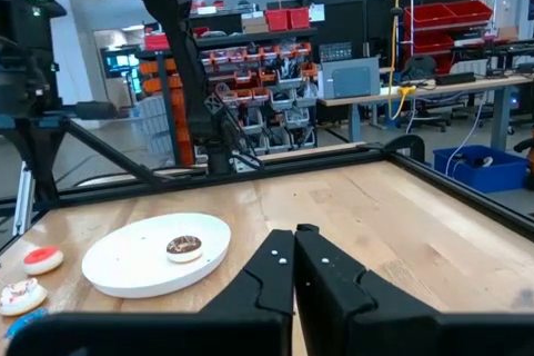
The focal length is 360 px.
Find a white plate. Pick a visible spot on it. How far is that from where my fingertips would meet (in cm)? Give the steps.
Where the fingertips would meet: pixel (291, 236), depth: about 10.9 cm
White plate: pixel (130, 270), depth: about 46.0 cm
Ahead = object depth - fingertip depth = 46.0 - 10.9 = 35.1 cm
Right of the fingertips: about -17.2 cm
Down from the fingertips: about 10.4 cm
Straight-line distance = sqrt(ahead^2 + right^2 + down^2) = sqrt(35.1^2 + (-17.2)^2 + 10.4^2) = 40.4 cm
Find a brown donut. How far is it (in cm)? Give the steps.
Position in the image: (187, 243)
Edges: (167, 246), (201, 242)
Apparent span = sqrt((201 - 167)^2 + (246 - 242)^2) = 34 px
Actual span: about 4.5 cm
Distance from the camera = focal length * actual span / apparent span = 360 * 4.5 / 34 = 47.6 cm
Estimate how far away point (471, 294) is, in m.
0.350
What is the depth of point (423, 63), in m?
3.299
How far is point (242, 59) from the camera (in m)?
2.008
